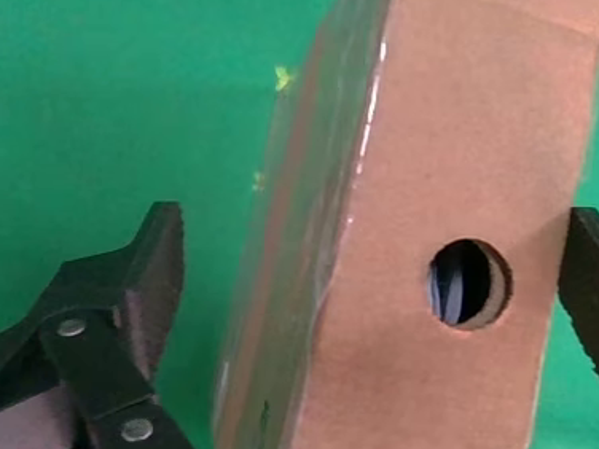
<question>Camera-to-pixel (246, 121) range, in meters?</question>
<answer>0.375</answer>
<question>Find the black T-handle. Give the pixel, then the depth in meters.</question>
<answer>black T-handle not visible</answer>
<question>Find the distance between the box at (450, 128) and the camera. I need it in meters.</question>
<answer>0.139</answer>
<question>Depth ordering question: pixel (139, 137) in front of pixel (462, 203) relative to the camera?</question>
<answer>no</answer>
